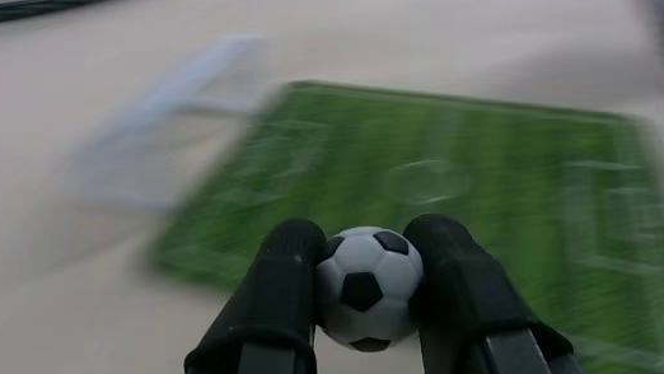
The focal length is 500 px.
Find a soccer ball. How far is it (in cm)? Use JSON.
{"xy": [372, 270], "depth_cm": 8.1}
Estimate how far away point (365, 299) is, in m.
0.080
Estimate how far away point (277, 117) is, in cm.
31.6
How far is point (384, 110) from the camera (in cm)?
31.3
